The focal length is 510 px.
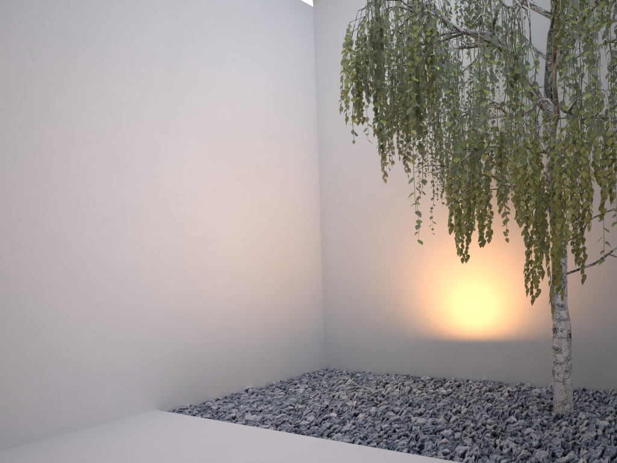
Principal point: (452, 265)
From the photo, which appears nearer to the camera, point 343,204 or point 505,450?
point 505,450

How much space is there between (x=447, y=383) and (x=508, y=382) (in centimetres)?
43

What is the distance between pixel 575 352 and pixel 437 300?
3.69ft

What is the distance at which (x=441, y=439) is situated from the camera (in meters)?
2.49

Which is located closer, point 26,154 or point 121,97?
point 26,154

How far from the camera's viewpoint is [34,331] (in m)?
2.70

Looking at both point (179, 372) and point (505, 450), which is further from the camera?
point (179, 372)

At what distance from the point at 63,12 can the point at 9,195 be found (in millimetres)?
1098

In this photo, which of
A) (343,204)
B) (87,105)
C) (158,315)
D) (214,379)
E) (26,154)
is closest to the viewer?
(26,154)

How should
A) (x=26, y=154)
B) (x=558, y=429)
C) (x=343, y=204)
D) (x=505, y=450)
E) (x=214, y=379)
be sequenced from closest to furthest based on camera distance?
(x=505, y=450)
(x=558, y=429)
(x=26, y=154)
(x=214, y=379)
(x=343, y=204)

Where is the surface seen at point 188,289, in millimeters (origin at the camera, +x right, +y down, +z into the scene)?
(-1780, 158, 3445)

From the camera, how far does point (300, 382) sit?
4027mm

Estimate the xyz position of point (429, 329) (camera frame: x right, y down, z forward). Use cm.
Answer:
(-15, 49, 392)

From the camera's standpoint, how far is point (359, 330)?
4.29m

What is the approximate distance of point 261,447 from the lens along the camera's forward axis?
2.41 meters

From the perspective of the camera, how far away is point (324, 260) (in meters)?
4.49

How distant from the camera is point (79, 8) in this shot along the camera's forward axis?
294 centimetres

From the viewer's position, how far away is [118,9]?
312 centimetres

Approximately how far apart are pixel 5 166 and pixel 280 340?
2.08 meters

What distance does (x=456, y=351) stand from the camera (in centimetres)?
380

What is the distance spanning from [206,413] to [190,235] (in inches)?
47.5

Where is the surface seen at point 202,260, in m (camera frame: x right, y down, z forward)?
(-1.74, -0.04, 3.54)

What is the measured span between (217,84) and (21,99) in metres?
1.22
